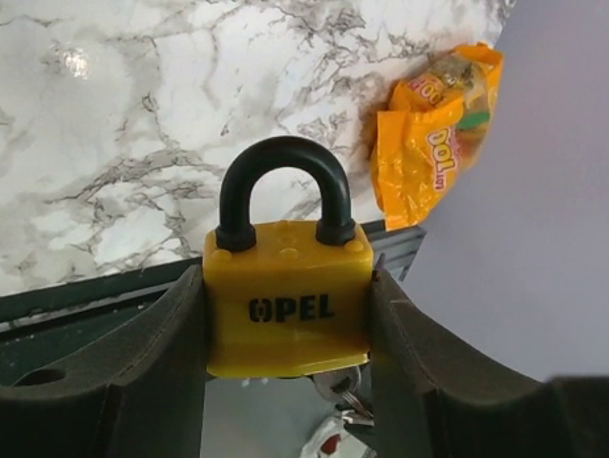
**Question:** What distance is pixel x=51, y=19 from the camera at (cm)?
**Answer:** Its depth is about 23.7 cm.

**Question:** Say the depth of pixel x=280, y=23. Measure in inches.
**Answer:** Looks like 13.6 in.

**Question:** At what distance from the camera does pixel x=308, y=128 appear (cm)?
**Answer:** About 43.4 cm from the camera.

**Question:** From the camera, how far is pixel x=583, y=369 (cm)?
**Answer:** It's about 66.9 cm away.

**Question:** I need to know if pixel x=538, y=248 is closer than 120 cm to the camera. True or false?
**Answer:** true

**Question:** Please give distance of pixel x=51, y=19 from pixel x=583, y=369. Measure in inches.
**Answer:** 27.8 in or so.

